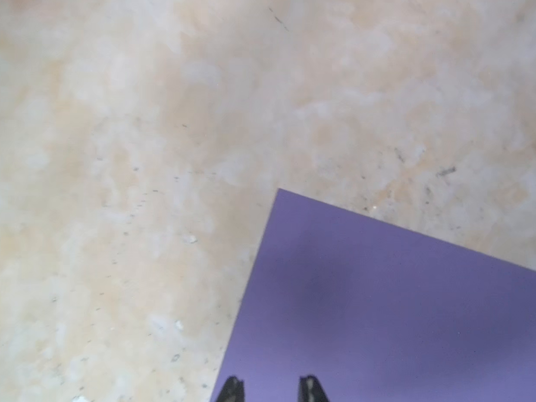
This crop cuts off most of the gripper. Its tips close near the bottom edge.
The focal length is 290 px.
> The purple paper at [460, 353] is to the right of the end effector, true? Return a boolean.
True
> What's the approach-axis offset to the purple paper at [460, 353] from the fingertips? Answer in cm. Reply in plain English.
For the fingertips to be even with the purple paper at [460, 353], the arm must advance 2.5 centimetres.
